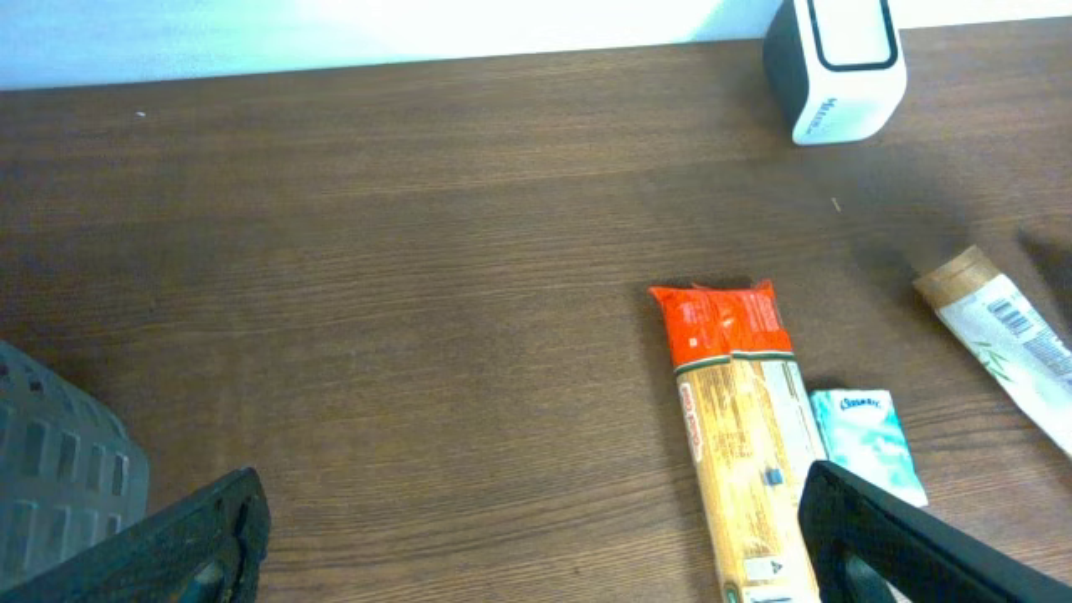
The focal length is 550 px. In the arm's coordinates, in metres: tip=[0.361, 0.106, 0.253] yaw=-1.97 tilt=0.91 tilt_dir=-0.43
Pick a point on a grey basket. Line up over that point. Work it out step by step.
Grey basket: pixel (72, 461)
Spot straight below the gripper: (514, 548)
Error right in the picture ≈ -0.214 m
Error up in the picture ≈ 0.031 m
Picture right, in the arm's axes = (cos(yaw), sin(yaw)) = (cos(-1.97), sin(-1.97)) = (-0.389, -0.921)
Picture up, in the arm's axes = (-sin(yaw), cos(yaw)) = (0.921, -0.389)
Move = error right × picture right + error up × picture up = -0.214 × (-0.389, -0.921) + 0.031 × (0.921, -0.389) = (0.112, 0.185) m
Goal = tip + move = (0.361, 0.106) + (0.112, 0.185) = (0.473, 0.291) m
Length of the move = √(0.112² + 0.185²) = 0.216 m
Lined up already (within 0.02 m)? 0.216 ≥ 0.02, so no
